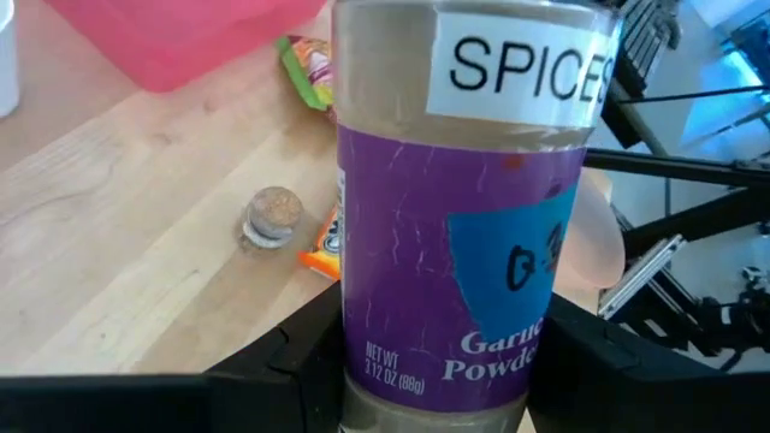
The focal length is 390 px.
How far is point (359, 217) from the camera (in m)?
0.068
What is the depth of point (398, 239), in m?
0.064
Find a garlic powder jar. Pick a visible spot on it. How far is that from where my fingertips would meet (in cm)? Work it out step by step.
Where the fingertips would meet: pixel (424, 288), depth ~ 11.0 cm
Garlic powder jar: pixel (463, 209), depth ~ 6.0 cm
Forward = object depth - fingertip depth = 6.0 - 11.0 = -5.0 cm
Right of the fingertips ~ 0.2 cm
Down from the fingertips ~ -2.1 cm
Distance = sqrt(forward**2 + right**2 + down**2) = sqrt((-5.0)**2 + 0.2**2 + (-2.1)**2) = 5.4 cm
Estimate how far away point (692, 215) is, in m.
0.507
